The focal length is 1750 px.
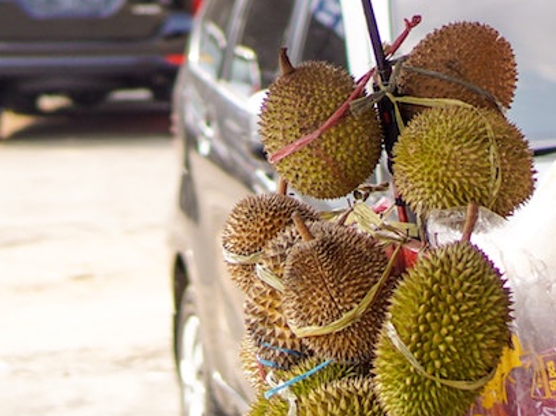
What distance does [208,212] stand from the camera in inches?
200

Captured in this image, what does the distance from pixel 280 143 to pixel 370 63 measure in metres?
1.44

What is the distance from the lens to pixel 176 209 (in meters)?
5.64

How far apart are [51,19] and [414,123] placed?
34.0 feet

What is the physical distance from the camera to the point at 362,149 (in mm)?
2547

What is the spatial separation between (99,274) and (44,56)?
438 centimetres

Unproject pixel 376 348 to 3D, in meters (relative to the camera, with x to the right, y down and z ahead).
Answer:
(0.13, 0.19, 2.33)

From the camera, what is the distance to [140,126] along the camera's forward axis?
555 inches

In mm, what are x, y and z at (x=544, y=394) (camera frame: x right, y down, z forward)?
(355, 250, 2325)

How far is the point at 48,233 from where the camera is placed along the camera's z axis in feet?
31.6

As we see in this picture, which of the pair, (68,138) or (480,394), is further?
(68,138)

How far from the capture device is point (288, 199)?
263 cm

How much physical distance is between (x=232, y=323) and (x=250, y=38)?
41.6 inches

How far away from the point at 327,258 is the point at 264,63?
2.67 m

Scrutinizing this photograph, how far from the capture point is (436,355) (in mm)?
2215

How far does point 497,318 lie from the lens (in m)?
2.25

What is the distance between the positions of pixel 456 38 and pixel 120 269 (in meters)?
6.23

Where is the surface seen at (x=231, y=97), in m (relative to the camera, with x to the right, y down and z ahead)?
(-0.14, -0.33, 5.14)

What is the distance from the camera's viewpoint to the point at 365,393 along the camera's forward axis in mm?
2369
